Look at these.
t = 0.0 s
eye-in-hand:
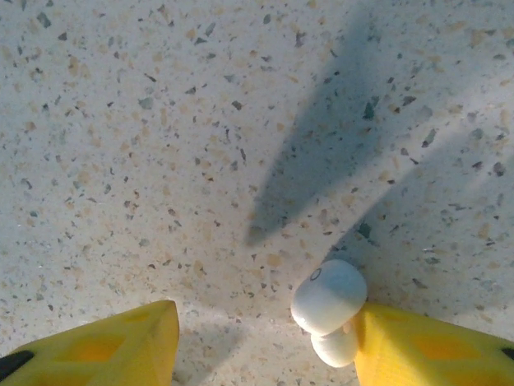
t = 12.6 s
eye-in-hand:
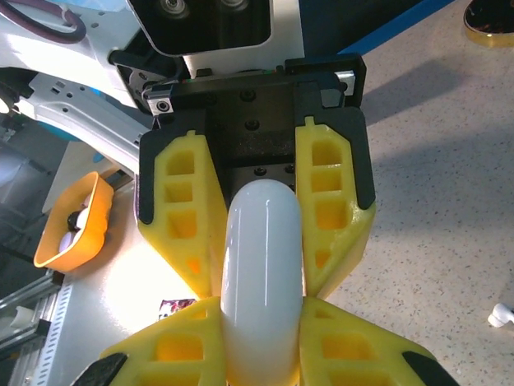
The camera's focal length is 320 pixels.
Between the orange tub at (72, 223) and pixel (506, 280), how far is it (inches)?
approximately 33.2 in
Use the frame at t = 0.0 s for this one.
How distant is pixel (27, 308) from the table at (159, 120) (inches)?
approximately 3.6 in
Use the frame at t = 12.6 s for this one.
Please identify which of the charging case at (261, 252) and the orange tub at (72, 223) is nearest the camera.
the charging case
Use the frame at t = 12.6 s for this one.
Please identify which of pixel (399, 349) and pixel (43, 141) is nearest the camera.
pixel (399, 349)
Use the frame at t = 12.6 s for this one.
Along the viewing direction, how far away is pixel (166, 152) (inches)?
approximately 4.8 in
